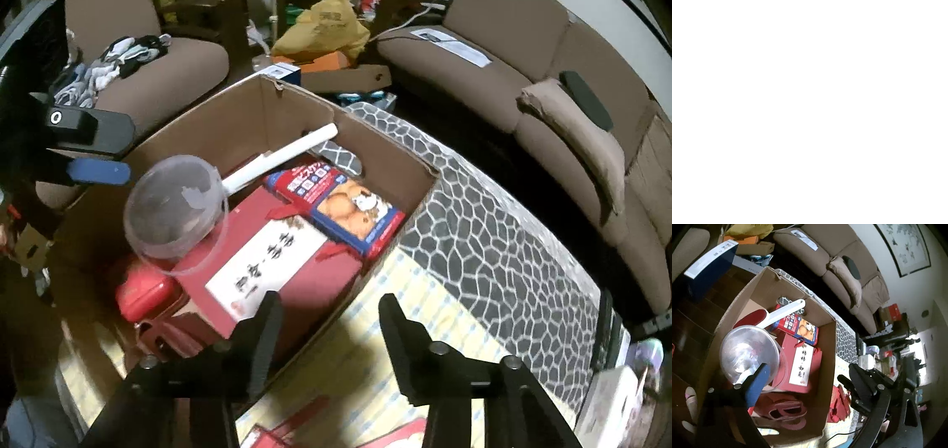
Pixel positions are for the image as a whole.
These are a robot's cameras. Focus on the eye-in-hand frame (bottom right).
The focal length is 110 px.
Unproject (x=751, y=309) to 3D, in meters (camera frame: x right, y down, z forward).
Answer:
(-0.172, -0.076, 0.278)

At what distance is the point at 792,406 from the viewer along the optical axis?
7.64 inches

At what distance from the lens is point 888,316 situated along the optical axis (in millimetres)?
1836

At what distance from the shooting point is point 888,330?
1.88 m

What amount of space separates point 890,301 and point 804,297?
8.050 ft

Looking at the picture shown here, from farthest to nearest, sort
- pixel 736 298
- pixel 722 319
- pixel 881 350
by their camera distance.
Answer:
pixel 881 350
pixel 736 298
pixel 722 319

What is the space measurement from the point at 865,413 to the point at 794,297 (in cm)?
30.3

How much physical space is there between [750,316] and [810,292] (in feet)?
1.19

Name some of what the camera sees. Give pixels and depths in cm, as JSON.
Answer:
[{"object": "cardboard box", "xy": [827, 355], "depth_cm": 28.4}]

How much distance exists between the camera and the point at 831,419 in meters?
0.36

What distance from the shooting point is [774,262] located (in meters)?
0.86

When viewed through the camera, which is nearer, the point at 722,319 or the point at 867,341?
the point at 722,319

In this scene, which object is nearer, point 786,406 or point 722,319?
point 722,319

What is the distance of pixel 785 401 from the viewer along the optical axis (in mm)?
206

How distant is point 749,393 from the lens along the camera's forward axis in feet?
0.22

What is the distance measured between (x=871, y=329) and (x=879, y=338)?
119.1 centimetres

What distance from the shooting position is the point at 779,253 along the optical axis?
29.40 inches

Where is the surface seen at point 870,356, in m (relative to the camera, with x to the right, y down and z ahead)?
(0.441, 0.152, 0.661)
